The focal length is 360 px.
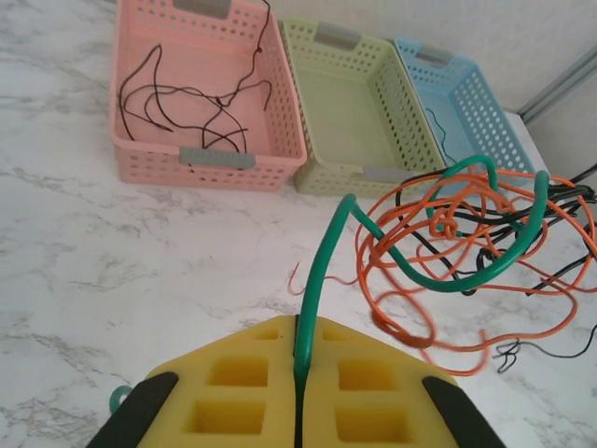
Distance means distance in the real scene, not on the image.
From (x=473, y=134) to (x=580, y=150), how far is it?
0.295 m

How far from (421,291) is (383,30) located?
1.592ft

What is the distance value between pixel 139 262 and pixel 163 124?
0.628 ft

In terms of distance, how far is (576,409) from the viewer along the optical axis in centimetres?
50.5

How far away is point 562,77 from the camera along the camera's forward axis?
823 millimetres

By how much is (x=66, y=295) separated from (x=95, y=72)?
0.301m

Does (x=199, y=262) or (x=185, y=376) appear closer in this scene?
(x=185, y=376)

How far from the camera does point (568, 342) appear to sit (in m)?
0.563

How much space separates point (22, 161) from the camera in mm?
385

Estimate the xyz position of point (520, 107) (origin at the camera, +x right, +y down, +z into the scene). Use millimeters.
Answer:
(565, -291, 908)

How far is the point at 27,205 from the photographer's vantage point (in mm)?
366

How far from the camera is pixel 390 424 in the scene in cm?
6.0

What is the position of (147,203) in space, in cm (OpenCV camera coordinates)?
(-17.1, -2.3, 41.5)

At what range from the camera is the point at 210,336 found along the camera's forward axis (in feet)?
1.221

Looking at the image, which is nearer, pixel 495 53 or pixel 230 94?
pixel 230 94

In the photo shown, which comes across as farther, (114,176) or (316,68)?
(316,68)

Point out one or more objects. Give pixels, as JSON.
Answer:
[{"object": "green cable", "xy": [329, 243]}]

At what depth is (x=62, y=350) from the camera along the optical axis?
1.049 ft
